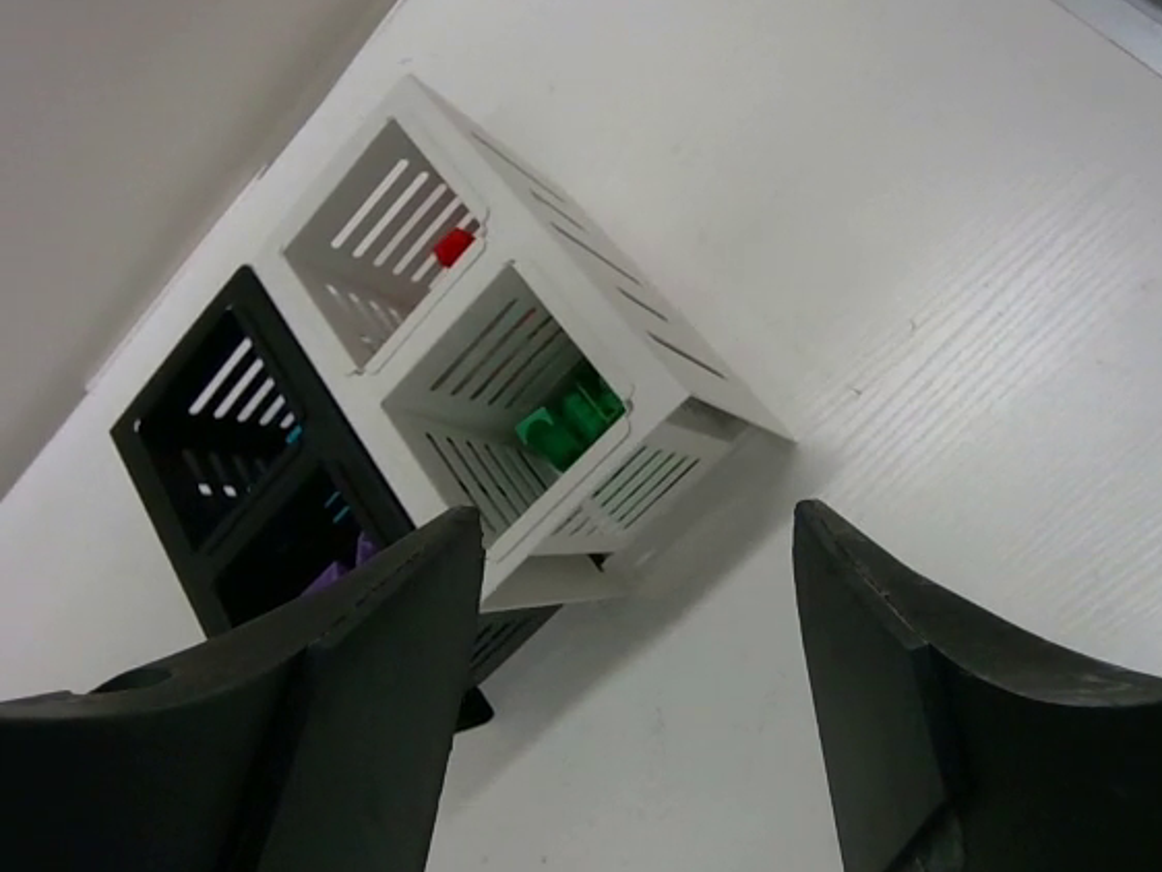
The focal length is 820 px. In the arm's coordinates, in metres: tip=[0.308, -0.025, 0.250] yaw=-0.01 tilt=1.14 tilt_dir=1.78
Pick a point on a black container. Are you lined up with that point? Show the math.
Black container: pixel (259, 486)
Where the gripper would land if lowered straight down: (884, 558)
Offset right in the image ≈ -0.216 m
Offset up in the image ≈ 0.031 m
Image right, in the arm's axes = (cos(yaw), sin(yaw)) = (cos(-0.01), sin(-0.01)) = (1.000, -0.010)
Image up, in the arm's axes = (-sin(yaw), cos(yaw)) = (0.010, 1.000)
Move = offset right × image right + offset up × image up = -0.216 × (1.000, -0.010) + 0.031 × (0.010, 1.000) = (-0.216, 0.033) m
Goal = tip + move = (0.308, -0.025) + (-0.216, 0.033) = (0.092, 0.008) m
Distance to move = √((-0.216)² + 0.033²) = 0.219 m
Lined up (within 0.02 m)? 0.219 ≥ 0.02, so no
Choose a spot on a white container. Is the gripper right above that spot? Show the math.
White container: pixel (435, 358)
Where the gripper would land if lowered straight down: (884, 558)
Offset right in the image ≈ -0.135 m
Offset up in the image ≈ 0.074 m
Image right, in the arm's axes = (cos(yaw), sin(yaw)) = (cos(-0.01), sin(-0.01)) = (1.000, -0.010)
Image up, in the arm's axes = (-sin(yaw), cos(yaw)) = (0.010, 1.000)
Move = offset right × image right + offset up × image up = -0.135 × (1.000, -0.010) + 0.074 × (0.010, 1.000) = (-0.134, 0.075) m
Goal = tip + move = (0.308, -0.025) + (-0.134, 0.075) = (0.174, 0.050) m
Distance to move = √((-0.134)² + 0.075²) = 0.154 m
Lined up (within 0.02 m)? 0.154 ≥ 0.02, so no
